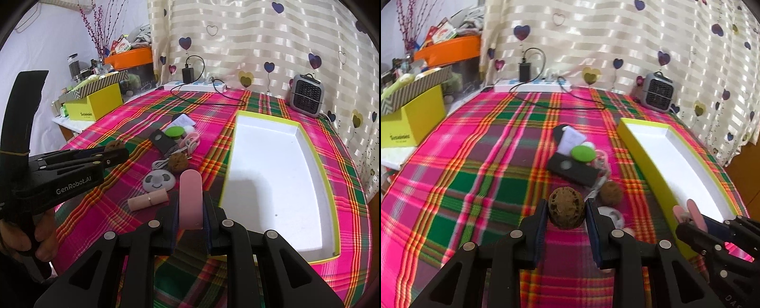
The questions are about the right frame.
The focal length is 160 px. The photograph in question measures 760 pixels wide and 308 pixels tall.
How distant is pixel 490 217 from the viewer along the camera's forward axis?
15.0 cm

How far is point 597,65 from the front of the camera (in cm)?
51.7

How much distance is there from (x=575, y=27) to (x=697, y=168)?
558 mm

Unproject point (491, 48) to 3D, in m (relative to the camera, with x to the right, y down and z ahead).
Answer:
(-0.269, -0.373, 0.419)

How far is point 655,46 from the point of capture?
44.6 cm

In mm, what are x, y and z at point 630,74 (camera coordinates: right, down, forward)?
(233, -308, 534)

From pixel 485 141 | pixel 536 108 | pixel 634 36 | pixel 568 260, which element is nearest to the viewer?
pixel 568 260

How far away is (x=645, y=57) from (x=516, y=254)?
2.193 feet

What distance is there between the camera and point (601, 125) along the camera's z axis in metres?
0.342

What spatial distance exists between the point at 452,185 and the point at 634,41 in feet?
2.155

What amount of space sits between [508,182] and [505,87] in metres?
0.391

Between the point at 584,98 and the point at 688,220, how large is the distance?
43.7cm

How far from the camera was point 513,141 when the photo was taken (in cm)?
26.0

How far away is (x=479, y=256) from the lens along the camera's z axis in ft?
0.193

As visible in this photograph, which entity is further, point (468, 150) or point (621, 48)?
point (621, 48)

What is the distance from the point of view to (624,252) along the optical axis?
6.1cm

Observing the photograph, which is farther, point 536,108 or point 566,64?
point 566,64

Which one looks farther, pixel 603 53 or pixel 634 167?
pixel 603 53

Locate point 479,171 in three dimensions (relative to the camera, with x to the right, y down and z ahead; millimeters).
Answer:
(-127, 24, 198)

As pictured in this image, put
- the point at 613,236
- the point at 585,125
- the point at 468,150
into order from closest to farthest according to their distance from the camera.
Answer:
the point at 613,236
the point at 468,150
the point at 585,125

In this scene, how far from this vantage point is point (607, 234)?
3.02 inches

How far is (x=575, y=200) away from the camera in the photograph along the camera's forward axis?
0.351 ft

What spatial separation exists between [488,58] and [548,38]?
22.4 centimetres
